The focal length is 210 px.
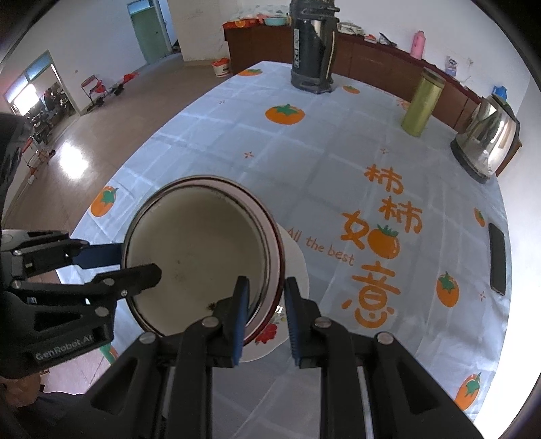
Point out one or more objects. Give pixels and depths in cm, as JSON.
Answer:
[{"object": "plate", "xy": [296, 267], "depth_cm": 22.9}]

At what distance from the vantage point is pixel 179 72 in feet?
8.902

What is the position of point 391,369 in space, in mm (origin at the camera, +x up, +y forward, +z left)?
(-47, 48, -43)

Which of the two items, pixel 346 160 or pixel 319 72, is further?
pixel 319 72

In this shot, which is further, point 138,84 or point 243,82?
point 138,84

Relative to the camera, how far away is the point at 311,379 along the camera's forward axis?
8.00 inches

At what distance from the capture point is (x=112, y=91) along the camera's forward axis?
116.44 inches

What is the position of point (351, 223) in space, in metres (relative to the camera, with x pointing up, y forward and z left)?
(0.011, 0.292, -0.131)

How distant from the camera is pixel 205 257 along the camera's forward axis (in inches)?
6.36

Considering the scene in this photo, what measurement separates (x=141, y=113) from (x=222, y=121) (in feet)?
8.743

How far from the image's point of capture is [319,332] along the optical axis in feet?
0.238

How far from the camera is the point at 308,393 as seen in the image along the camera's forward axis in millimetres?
195

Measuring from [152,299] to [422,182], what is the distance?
0.471 meters

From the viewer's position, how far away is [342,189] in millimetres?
320

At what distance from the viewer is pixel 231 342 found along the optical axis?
0.071m

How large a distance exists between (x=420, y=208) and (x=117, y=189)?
0.610 metres

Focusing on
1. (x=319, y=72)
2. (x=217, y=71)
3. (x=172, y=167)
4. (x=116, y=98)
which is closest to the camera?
(x=172, y=167)

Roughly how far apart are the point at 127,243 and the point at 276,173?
26.8 cm
